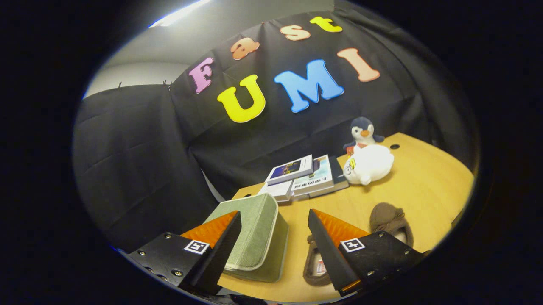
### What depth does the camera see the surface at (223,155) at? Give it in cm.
101.3

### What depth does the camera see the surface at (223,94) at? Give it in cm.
84.3

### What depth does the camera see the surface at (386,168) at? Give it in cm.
36.4

